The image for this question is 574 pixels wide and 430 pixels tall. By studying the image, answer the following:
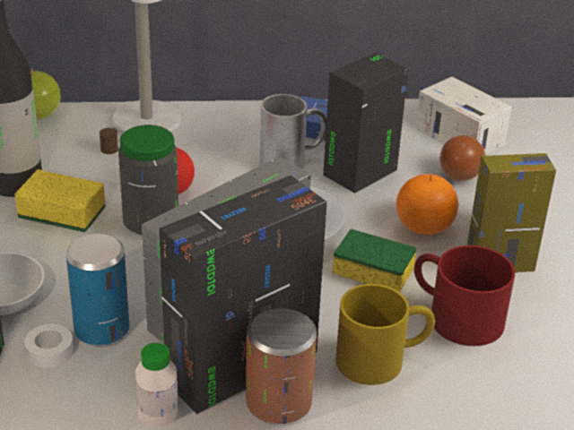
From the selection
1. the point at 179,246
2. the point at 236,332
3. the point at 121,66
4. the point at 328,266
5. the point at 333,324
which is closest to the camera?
the point at 179,246

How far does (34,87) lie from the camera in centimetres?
165.3

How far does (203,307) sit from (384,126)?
0.52 meters

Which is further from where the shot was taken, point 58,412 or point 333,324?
point 333,324

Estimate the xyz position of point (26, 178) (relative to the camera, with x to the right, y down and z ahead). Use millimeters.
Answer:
(-363, -51, 1518)

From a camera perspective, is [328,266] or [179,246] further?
[328,266]

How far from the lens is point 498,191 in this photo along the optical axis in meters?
1.34

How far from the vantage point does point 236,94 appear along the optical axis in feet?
6.88

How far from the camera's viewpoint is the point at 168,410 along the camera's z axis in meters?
1.18

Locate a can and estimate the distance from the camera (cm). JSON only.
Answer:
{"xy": [280, 365], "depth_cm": 113.7}

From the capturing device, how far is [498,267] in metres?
1.33

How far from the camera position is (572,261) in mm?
1450

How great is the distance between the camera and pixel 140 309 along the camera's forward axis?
52.79 inches

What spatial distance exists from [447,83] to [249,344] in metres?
0.71

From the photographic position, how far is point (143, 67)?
5.390 ft

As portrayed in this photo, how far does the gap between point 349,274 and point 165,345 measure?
0.32 m

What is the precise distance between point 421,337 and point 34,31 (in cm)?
105.9

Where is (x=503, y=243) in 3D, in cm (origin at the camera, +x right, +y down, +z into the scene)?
(27.7, 3.6, 139.3)
